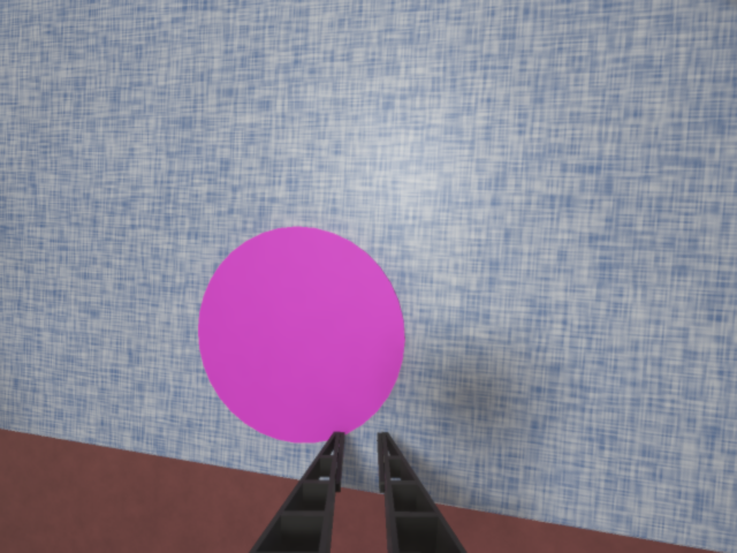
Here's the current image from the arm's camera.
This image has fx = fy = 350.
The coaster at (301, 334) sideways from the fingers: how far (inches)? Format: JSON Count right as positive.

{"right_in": -1.1}

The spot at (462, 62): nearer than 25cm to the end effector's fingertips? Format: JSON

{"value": true}

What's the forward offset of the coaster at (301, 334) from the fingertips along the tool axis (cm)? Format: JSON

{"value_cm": 1.4}

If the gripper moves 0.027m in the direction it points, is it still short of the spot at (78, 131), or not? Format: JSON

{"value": true}

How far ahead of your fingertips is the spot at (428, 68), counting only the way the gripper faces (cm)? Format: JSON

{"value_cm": 3.0}

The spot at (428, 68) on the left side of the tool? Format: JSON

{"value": false}

